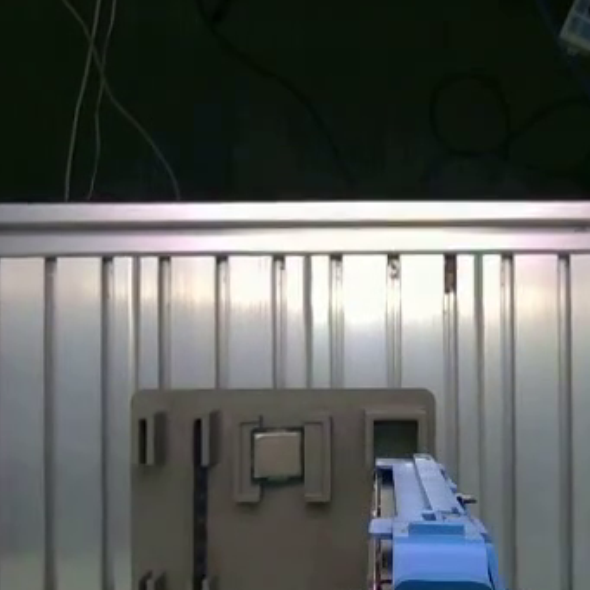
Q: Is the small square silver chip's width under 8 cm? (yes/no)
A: Yes
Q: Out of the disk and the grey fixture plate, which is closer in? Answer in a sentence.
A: The disk and the grey fixture plate differ in depth, and the closer of them is the disk.
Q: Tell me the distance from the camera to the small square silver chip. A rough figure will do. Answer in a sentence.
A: Along the camera's viewing axis, the small square silver chip is 46 cm out.
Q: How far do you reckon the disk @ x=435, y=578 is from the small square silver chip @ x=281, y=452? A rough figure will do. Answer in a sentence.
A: Taking depth into account, the disk and the small square silver chip are 35 cm apart.
